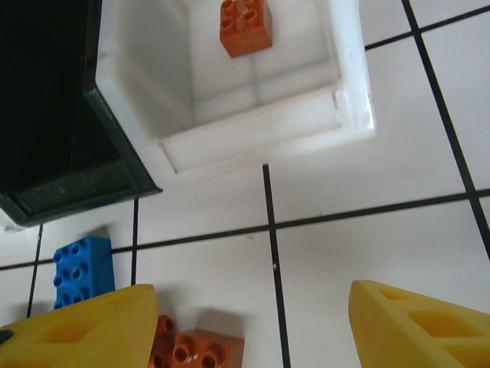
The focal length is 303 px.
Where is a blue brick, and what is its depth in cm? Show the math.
Pixel: (79, 267)
Endpoints: (56, 272), (112, 267)
Apparent size = sqrt((112 - 56)^2 + (272 - 267)^2) = 56 px
True size ≈ 3.6 cm
Depth = focal length * true size / apparent size = 303 * 3.6 / 56 = 19.5 cm
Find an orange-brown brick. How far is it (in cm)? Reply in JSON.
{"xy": [202, 353], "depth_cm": 14.9}
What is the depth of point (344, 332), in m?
0.146
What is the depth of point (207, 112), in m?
0.213
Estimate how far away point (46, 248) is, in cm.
24.2
